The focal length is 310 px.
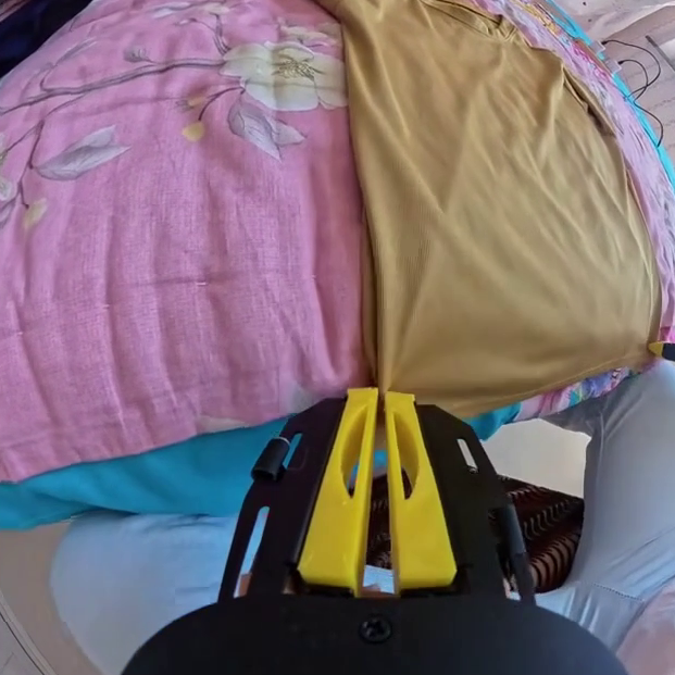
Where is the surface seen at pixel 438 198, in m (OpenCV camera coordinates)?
(0.060, -0.090, 0.178)

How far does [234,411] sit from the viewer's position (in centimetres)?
14.1

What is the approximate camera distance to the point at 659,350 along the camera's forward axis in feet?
0.884

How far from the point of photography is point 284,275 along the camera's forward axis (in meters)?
0.147

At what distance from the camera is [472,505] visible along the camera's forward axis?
0.065 metres

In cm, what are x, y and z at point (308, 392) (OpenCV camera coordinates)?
(-1.5, 2.7, 15.0)

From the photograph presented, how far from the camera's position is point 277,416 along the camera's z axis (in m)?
0.146

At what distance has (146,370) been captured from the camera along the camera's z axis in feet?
0.417

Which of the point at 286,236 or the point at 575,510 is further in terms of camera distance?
the point at 575,510

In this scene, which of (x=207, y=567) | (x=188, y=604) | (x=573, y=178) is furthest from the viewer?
(x=573, y=178)

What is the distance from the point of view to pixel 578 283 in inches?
8.47

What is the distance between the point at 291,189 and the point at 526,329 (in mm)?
180

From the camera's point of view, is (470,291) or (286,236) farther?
(470,291)

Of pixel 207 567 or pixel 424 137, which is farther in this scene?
pixel 424 137

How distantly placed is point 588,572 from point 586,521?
7.5 centimetres

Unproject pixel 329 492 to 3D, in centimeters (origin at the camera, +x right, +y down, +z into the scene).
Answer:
(-0.3, 4.0, 7.4)

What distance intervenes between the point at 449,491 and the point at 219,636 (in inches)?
2.56

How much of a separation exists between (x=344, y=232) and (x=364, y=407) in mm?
97

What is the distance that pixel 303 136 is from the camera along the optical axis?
16.0 centimetres

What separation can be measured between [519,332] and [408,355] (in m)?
0.093

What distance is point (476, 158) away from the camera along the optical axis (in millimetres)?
194

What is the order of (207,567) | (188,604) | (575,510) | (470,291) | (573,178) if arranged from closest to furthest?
1. (188,604)
2. (207,567)
3. (470,291)
4. (573,178)
5. (575,510)

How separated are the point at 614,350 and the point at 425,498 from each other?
0.332 m
